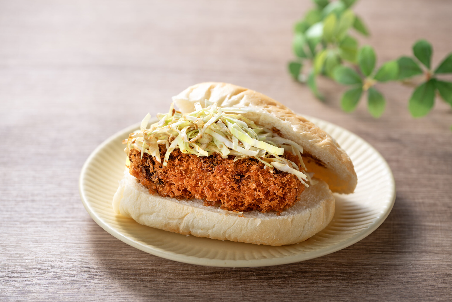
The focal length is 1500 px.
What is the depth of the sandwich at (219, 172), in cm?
95.2
